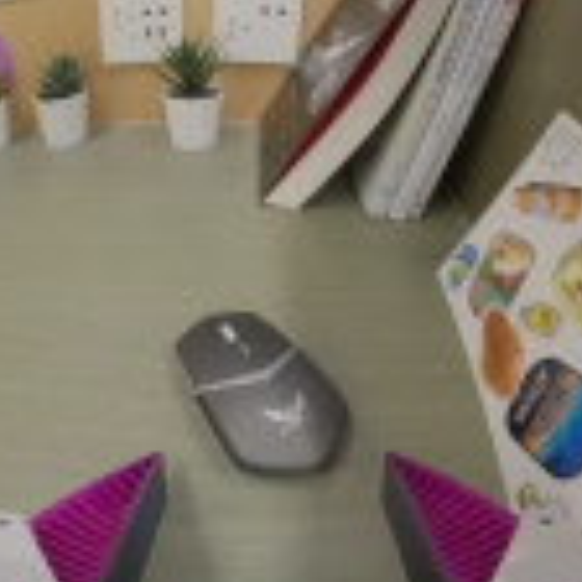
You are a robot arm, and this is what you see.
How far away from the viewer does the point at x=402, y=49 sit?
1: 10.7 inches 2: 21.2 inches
1
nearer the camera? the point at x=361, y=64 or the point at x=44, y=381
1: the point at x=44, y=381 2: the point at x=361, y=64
1
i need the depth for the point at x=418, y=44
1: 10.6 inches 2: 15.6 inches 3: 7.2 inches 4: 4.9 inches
1
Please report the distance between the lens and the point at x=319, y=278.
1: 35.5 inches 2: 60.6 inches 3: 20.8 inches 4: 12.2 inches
4
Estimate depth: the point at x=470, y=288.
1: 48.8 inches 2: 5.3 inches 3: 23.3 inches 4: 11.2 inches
4
